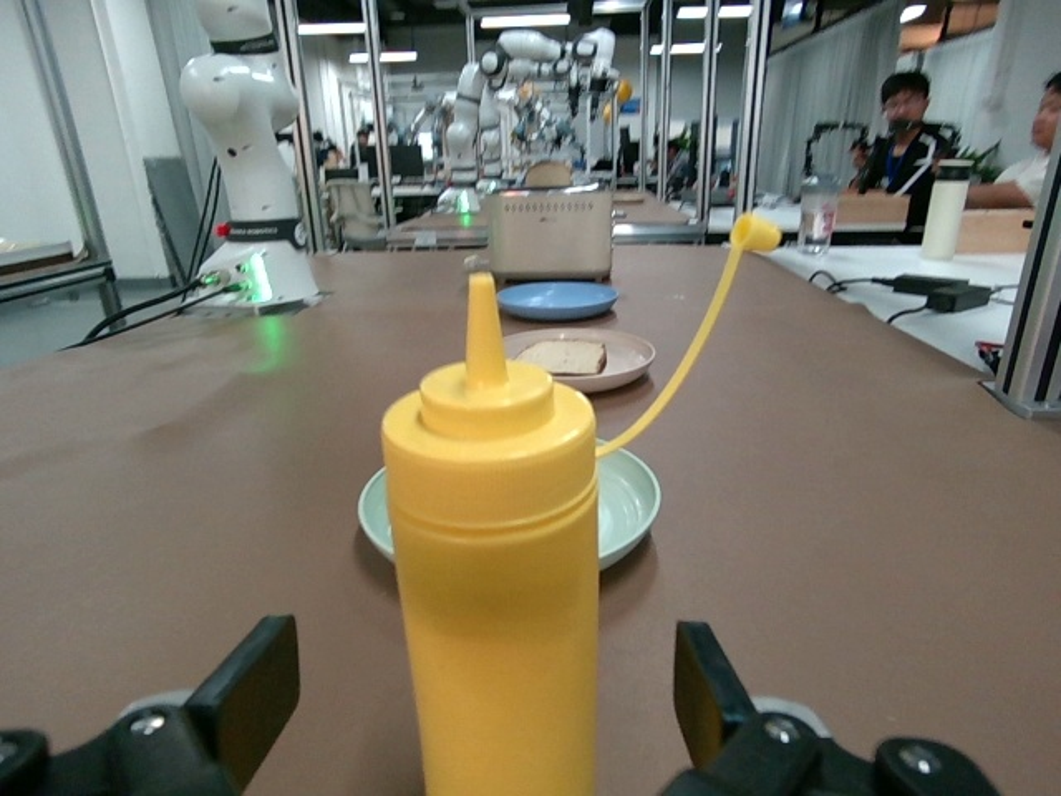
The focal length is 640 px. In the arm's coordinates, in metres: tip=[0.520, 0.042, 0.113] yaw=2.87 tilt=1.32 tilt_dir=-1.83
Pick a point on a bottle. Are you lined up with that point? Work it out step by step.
Bottle: pixel (488, 448)
Going straight down, the gripper lands: below the picture
Error right in the picture ≈ 0.001 m
Error up in the picture ≈ 0.014 m
Picture right, in the arm's axes = (cos(yaw), sin(yaw)) = (cos(2.87), sin(2.87)) = (-0.963, 0.268)
Picture up, in the arm's axes = (-sin(yaw), cos(yaw)) = (-0.268, -0.963)
Move = error right * picture right + error up * picture up = 0.001 * (-0.963, 0.268) + 0.014 * (-0.268, -0.963) = (-0.005, -0.013) m
Goal = tip + move = (0.520, 0.042) + (-0.005, -0.013) = (0.515, 0.029) m
Length of the move = sqrt((-0.005)^2 + (-0.013)^2) = 0.014 m
Lined up (within 0.02 m)? 0.014 < 0.02, so yes
